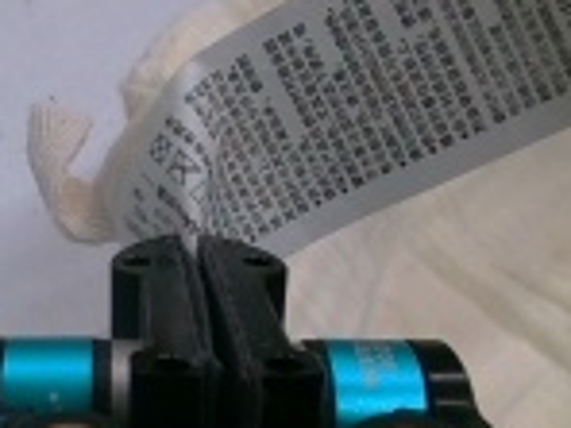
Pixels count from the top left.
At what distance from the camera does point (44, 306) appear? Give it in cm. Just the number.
18.9
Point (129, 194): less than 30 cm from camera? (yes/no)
yes
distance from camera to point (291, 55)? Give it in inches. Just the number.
4.7
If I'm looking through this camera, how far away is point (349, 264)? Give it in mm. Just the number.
226
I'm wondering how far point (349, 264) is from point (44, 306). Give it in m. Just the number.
0.081
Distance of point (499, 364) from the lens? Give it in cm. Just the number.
21.7
